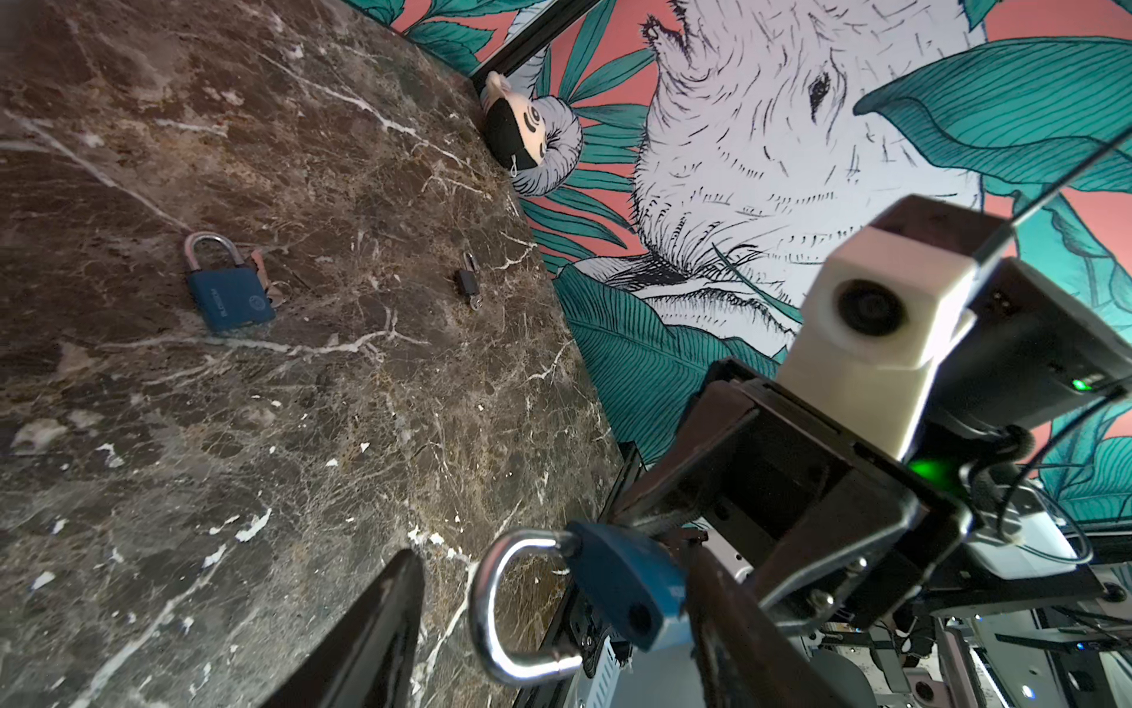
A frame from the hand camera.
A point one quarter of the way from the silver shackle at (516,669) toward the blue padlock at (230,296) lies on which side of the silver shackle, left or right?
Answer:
left
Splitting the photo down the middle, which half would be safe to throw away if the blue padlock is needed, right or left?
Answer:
right
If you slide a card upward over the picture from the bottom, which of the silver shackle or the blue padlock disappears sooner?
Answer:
the silver shackle
